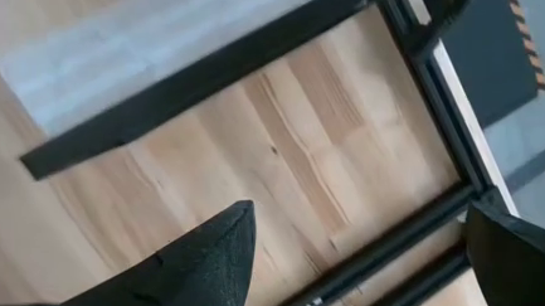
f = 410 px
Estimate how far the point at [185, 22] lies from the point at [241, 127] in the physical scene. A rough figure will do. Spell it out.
one hundred sixty-one millimetres
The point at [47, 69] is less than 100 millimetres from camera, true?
no
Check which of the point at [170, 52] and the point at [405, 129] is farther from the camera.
the point at [405, 129]
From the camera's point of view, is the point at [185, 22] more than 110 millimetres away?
yes
